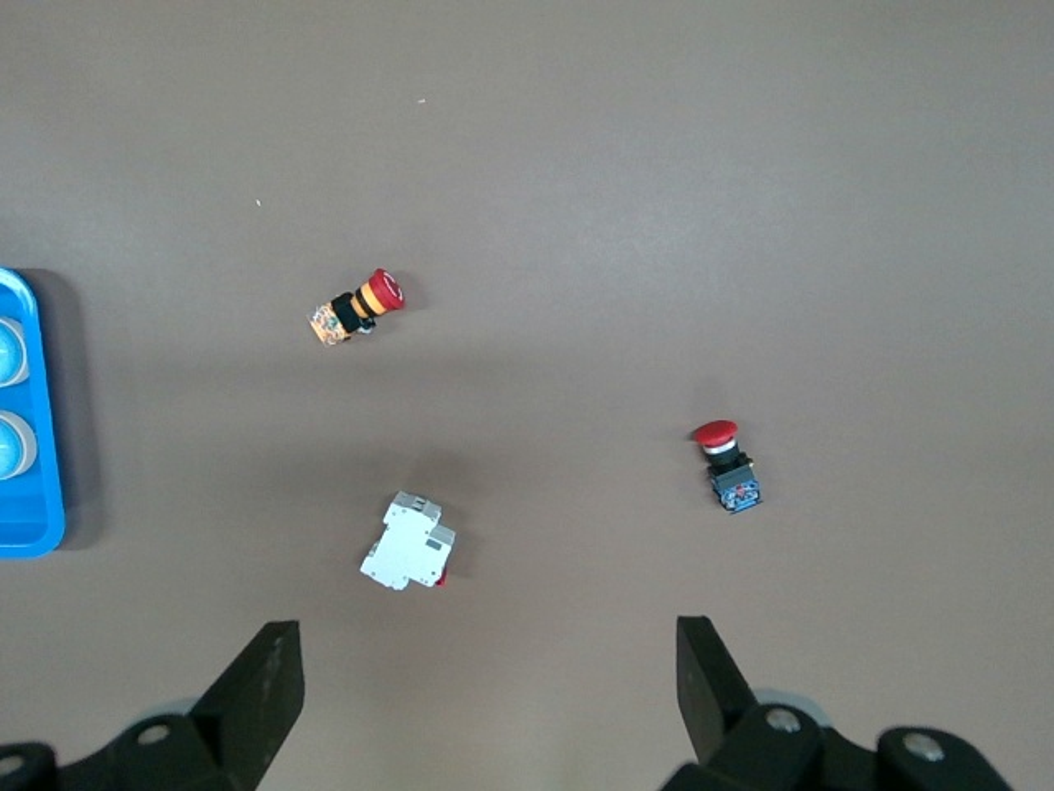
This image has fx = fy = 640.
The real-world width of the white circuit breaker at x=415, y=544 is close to 6 centimeters.
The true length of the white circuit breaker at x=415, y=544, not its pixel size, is 8 centimeters.
